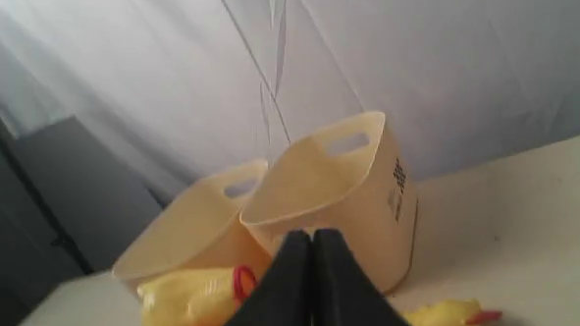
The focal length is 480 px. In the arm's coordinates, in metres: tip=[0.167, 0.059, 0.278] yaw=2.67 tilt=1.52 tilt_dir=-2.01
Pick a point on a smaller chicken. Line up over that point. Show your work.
Smaller chicken: at (448, 322)
Spot straight below the gripper: below the picture
Gap right in the picture ≈ -0.001 m
Gap up in the picture ≈ 0.232 m
Picture right, in the arm's axes = (cos(yaw), sin(yaw)) = (cos(2.67), sin(2.67)) = (-0.891, 0.454)
Picture up, in the arm's axes = (-sin(yaw), cos(yaw)) = (-0.454, -0.891)
Move = gap right × picture right + gap up × picture up = -0.001 × (-0.891, 0.454) + 0.232 × (-0.454, -0.891) = (-0.104, -0.207) m
New position = tip + move = (0.167, 0.059) + (-0.104, -0.207) = (0.063, -0.148) m
Length of the move = √((-0.104)² + (-0.207)²) = 0.232 m
Lined up before moving (within 0.02 m)? 0.232 ≥ 0.02, so no
